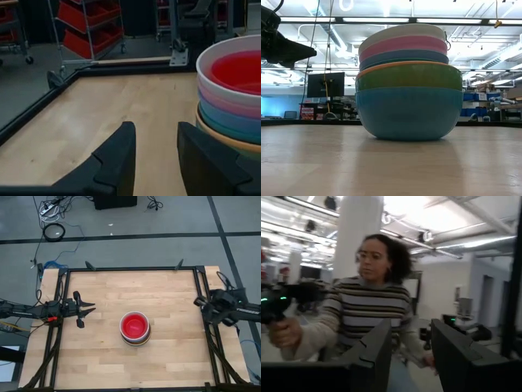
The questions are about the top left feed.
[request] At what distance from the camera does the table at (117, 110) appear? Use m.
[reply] Around 0.547 metres
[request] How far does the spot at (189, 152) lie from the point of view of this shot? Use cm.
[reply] Around 9.0 centimetres
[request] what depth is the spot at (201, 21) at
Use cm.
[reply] Around 64.7 centimetres
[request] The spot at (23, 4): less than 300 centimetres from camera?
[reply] No
